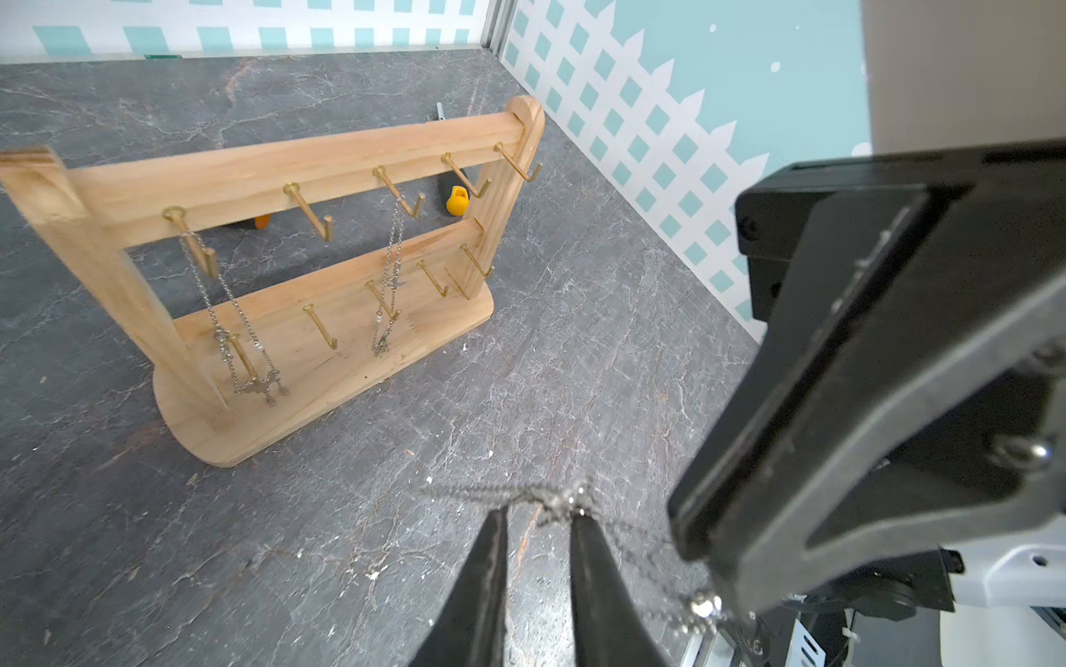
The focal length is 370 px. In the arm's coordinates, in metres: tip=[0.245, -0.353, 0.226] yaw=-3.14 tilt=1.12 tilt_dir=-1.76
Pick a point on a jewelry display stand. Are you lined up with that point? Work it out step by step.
Jewelry display stand: pixel (322, 167)
Going straight down, the gripper lands at: (421, 579)
Error right in the image ≈ -0.092 m
Error up in the image ≈ 0.133 m
Image right, in the arm's axes = (cos(yaw), sin(yaw)) = (cos(-3.14), sin(-3.14)) = (-1.000, -0.002)
Image up, in the arm's axes = (-sin(yaw), cos(yaw)) = (0.002, -1.000)
Move = error right × image right + error up × image up = -0.092 × (-1.000, -0.002) + 0.133 × (0.002, -1.000) = (0.092, -0.133) m
New position = tip + move = (0.245, -0.353) + (0.092, -0.133) = (0.337, -0.486) m
Distance to move = √(0.092² + (-0.133)²) = 0.162 m
Lined up (within 0.02 m)? 0.162 ≥ 0.02, so no
